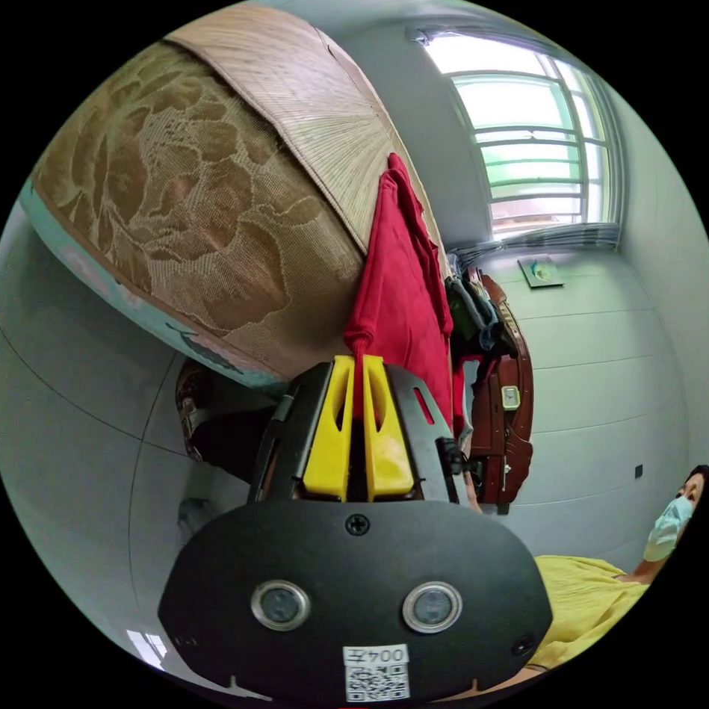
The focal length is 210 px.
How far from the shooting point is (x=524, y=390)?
1.47 meters

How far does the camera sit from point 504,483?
1.20 meters

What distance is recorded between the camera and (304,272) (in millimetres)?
179

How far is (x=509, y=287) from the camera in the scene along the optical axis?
214.2 centimetres

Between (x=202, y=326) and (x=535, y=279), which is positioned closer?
(x=202, y=326)

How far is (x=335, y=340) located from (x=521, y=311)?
2.59 meters

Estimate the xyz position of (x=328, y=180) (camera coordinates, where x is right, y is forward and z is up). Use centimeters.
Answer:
(-2.6, 16.4, 16.9)

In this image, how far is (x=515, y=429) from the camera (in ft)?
4.52

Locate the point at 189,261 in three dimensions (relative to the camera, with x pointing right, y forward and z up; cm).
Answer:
(-13.3, 13.0, 7.6)

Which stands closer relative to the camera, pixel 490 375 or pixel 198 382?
pixel 198 382

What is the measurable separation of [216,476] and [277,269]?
69.4cm

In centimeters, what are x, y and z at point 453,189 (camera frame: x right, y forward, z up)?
(114.8, 185.9, 193.4)

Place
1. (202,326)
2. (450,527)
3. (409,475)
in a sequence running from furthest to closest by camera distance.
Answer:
1. (202,326)
2. (409,475)
3. (450,527)

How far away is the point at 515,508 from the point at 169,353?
2347 millimetres

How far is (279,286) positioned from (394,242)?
0.20 m

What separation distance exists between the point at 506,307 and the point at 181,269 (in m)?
2.70

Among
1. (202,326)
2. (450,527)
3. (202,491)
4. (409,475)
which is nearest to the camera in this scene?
(450,527)

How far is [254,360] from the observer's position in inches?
9.54

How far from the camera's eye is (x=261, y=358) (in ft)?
0.79

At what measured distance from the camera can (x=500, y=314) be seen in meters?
1.24

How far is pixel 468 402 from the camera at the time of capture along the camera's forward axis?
4.378ft

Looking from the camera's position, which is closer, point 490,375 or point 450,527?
point 450,527

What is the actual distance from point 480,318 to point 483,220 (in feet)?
6.61
